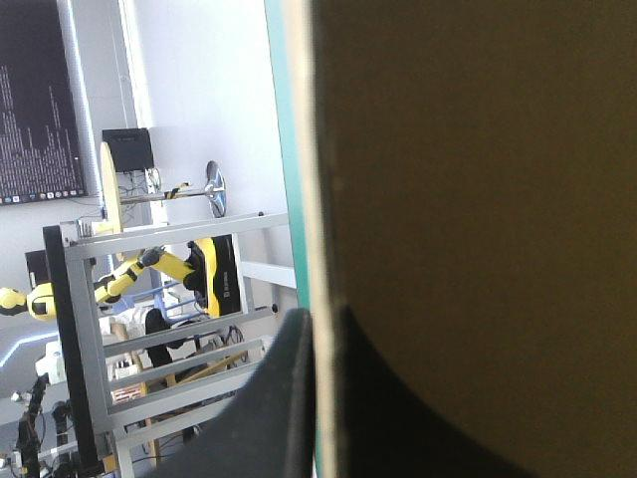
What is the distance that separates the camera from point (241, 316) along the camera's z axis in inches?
108.85

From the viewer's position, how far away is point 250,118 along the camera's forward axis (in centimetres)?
264.8

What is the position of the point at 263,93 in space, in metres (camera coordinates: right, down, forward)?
(-0.257, -0.609, 2.468)

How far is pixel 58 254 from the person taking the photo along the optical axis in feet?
4.455

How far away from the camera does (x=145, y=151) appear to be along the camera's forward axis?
4.557 m

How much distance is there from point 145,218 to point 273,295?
2.190 meters

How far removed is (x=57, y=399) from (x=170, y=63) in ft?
8.446

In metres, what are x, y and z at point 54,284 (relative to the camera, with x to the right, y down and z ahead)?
(-0.711, 0.191, 1.358)

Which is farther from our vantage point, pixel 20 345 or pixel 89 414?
pixel 20 345

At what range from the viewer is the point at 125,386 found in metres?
2.551

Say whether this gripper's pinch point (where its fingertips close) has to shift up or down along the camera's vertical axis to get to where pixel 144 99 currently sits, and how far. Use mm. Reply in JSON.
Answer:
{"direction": "up", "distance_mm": 1099}

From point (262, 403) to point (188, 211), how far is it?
3.968 m

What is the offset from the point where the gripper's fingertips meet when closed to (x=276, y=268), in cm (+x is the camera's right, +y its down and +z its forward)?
(-18.2, 22.3, 219.6)

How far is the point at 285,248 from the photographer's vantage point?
2506 millimetres

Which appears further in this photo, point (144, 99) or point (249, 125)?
point (144, 99)

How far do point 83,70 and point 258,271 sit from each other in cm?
298.9

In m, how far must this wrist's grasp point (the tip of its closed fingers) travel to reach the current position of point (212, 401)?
1.985

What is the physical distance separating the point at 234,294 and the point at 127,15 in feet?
9.740

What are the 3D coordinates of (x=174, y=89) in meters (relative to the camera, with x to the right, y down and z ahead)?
(-1.076, -0.966, 3.805)

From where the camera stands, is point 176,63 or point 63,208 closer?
point 176,63

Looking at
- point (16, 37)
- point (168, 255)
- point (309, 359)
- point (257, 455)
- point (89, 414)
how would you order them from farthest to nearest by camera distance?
1. point (16, 37)
2. point (168, 255)
3. point (89, 414)
4. point (309, 359)
5. point (257, 455)

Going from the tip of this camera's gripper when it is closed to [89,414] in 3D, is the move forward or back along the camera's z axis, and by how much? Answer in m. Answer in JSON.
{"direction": "forward", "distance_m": 1.312}

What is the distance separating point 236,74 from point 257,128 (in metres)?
0.374

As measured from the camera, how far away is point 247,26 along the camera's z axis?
251.0 centimetres

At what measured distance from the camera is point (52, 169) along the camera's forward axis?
4.380 m

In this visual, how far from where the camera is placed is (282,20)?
19.89 inches

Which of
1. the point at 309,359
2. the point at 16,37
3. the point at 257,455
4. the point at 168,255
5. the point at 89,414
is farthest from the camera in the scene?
the point at 16,37
